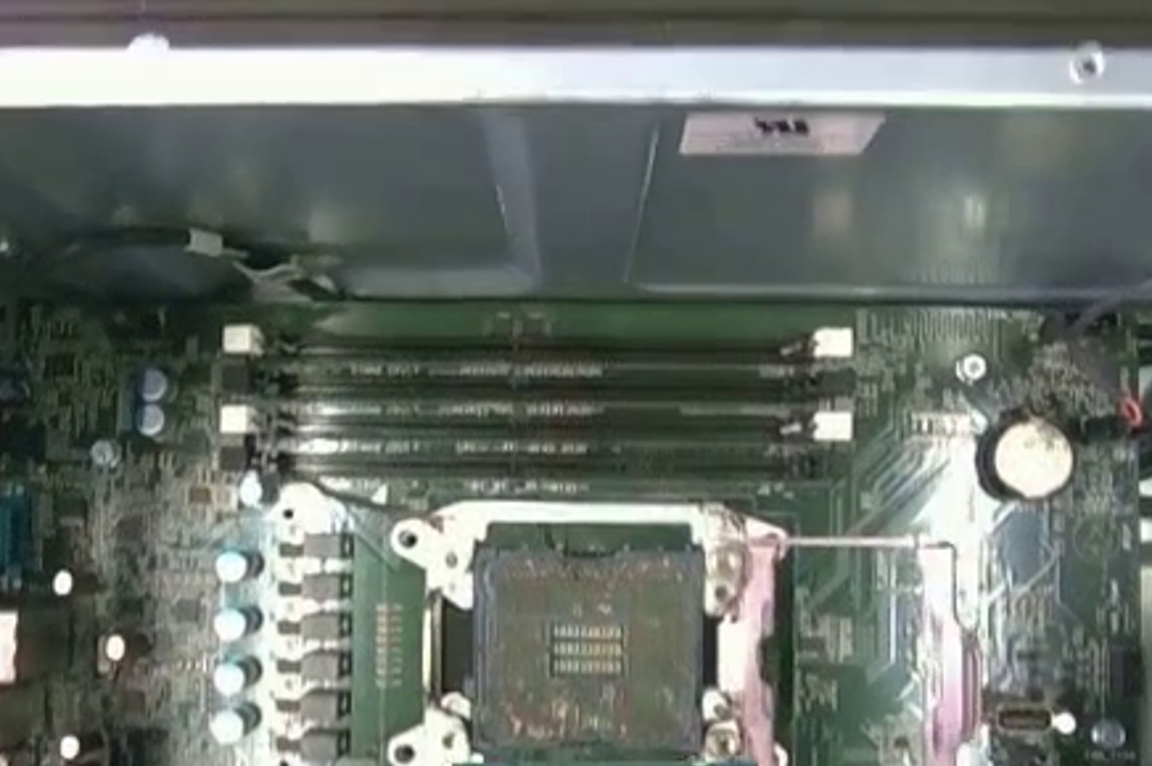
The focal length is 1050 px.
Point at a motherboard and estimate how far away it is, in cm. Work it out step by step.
Pixel: (350, 548)
Edges: (47, 663), (1138, 651)
Apparent size = sqrt((1138 - 47)^2 + (663 - 651)^2) = 1091 px
Physical size ≈ 28.4 cm
Distance = focal length * physical size / apparent size = 1050 * 28.4 / 1091 = 27.3 cm
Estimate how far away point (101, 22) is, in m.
0.130
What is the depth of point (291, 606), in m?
0.278
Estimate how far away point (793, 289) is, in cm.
27.0
